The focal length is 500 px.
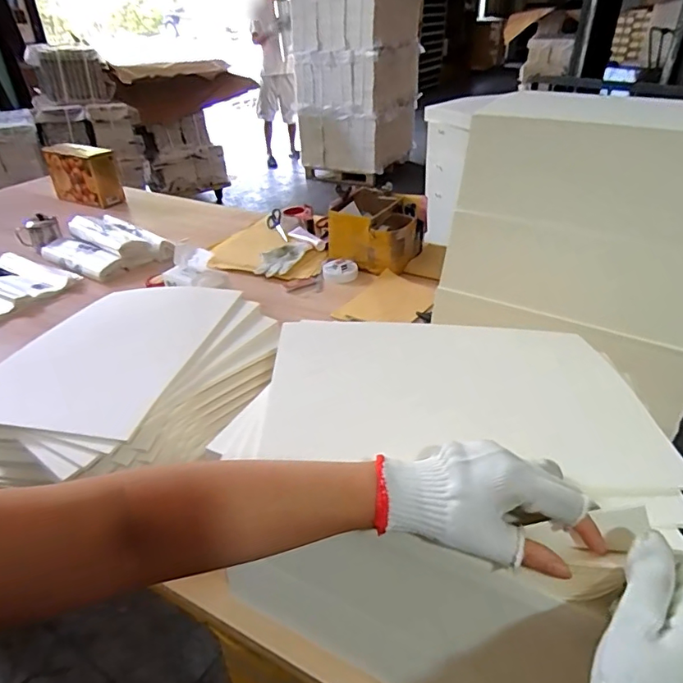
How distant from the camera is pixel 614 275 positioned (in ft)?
2.345

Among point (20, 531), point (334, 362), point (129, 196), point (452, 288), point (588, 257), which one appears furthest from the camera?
point (129, 196)

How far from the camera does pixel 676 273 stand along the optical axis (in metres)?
0.670

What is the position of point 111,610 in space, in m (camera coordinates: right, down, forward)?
(-0.707, 0.825, 1.543)

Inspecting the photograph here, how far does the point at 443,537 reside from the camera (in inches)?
14.42

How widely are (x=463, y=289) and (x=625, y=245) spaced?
0.765 feet

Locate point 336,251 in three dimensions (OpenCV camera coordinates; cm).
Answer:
(-1.3, -26.9, 150.3)

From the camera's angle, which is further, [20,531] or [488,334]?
[488,334]

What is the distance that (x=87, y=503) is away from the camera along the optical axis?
0.329 meters

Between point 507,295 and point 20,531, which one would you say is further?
point 507,295

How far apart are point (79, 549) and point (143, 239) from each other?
1369 mm

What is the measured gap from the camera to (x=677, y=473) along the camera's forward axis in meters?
0.440

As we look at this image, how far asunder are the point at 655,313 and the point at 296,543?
0.594 m

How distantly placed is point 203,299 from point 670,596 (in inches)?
29.96

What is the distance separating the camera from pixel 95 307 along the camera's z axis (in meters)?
0.888

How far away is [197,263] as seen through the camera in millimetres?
1304

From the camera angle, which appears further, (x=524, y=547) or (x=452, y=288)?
(x=452, y=288)

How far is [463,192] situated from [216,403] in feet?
1.591

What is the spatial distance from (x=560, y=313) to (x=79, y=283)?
1264mm

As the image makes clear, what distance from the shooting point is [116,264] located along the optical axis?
147.8cm

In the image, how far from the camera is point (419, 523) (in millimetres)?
365

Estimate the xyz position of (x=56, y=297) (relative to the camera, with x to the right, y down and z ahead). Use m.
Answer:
(-0.765, -0.118, 1.349)

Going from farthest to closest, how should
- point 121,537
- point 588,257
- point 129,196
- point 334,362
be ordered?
point 129,196 → point 588,257 → point 334,362 → point 121,537
